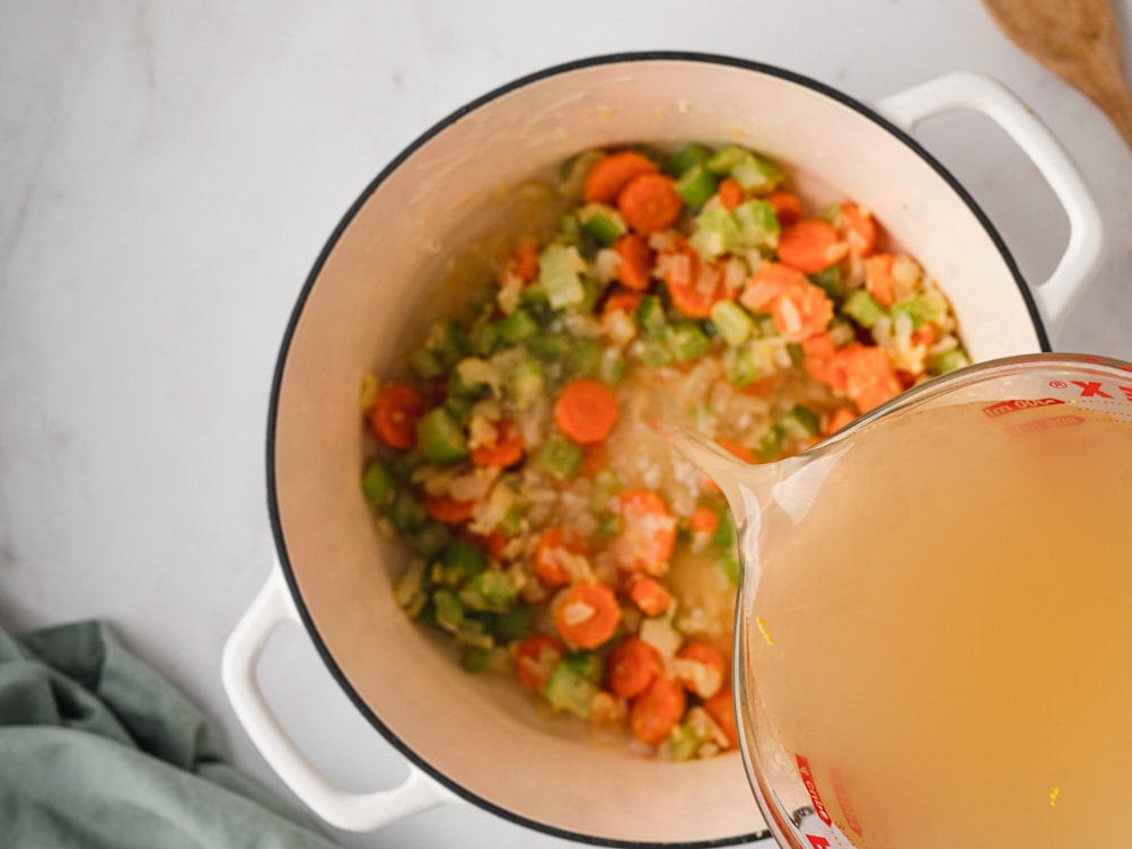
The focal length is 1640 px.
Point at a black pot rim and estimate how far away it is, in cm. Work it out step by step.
Location: (316, 272)
Edge pixels: (375, 727), (744, 61)
Apparent span = sqrt((744 - 375)^2 + (727 - 61)^2) = 761 px
True span: about 25.4 cm
Depth = focal length * true span / apparent span = 1640 * 25.4 / 761 = 54.7 cm
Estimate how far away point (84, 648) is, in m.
0.641
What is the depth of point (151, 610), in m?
0.640
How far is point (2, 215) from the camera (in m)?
0.650
